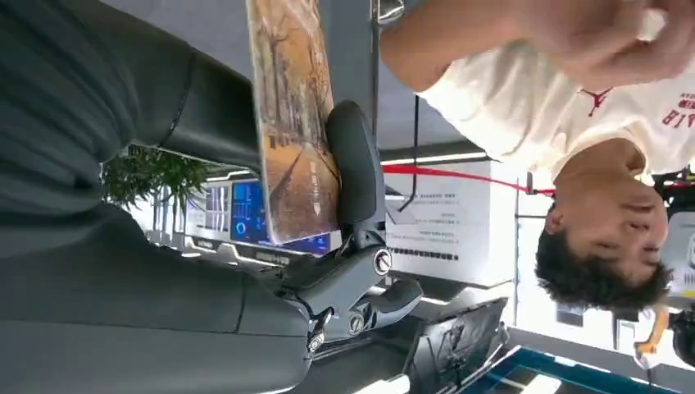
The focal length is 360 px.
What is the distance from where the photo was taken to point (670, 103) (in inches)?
26.26
